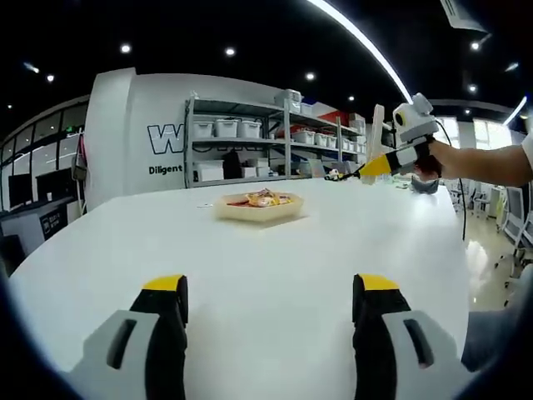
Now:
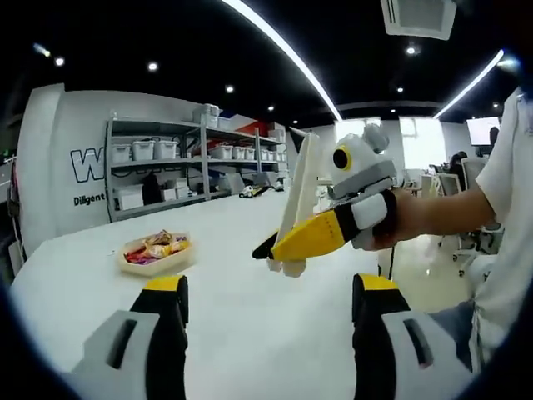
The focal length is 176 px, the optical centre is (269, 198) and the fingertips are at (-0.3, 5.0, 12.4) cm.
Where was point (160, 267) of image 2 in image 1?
[271, 214]
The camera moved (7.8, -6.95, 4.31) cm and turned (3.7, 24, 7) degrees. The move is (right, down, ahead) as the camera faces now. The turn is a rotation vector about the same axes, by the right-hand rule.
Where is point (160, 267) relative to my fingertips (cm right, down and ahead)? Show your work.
Match in image 1: (271, 214)
Lens distortion: too large to triangulate
Estimated depth ~ 26.3 cm
Right of the camera ~ -20.5 cm
Down from the camera ~ 12.8 cm
Offset = (right, down, depth) - fingertips = (-20.5, 12.8, 26.3) - (-0.3, 5.0, 12.4) = (-20.2, 7.8, 13.9) cm
Would the fingertips close on that exact spot? no
